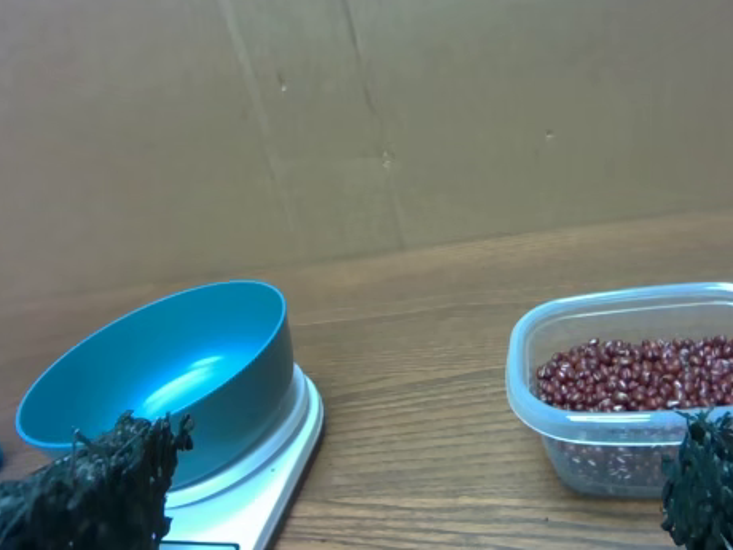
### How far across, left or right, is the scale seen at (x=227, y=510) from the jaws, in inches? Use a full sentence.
In the left-right direction, the scale seen at (x=227, y=510) is displaced from the claw by 4.7in to the left.

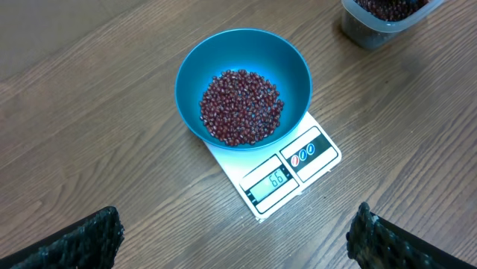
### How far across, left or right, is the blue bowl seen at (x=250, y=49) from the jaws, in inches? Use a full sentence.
In the left-right direction, the blue bowl seen at (x=250, y=49) is displaced from the claw by 0.6in to the right.

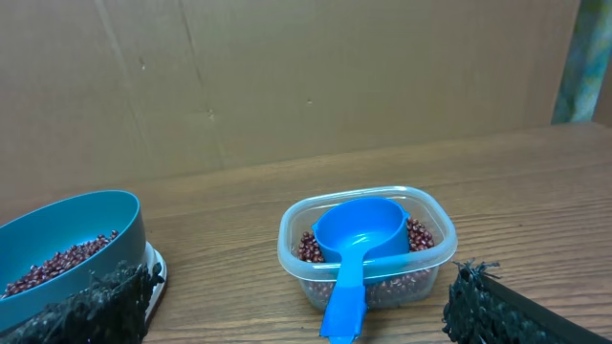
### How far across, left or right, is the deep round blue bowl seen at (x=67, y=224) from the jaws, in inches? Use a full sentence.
In the left-right direction, the deep round blue bowl seen at (x=67, y=224) is displaced from the claw by 11.2in to the left.

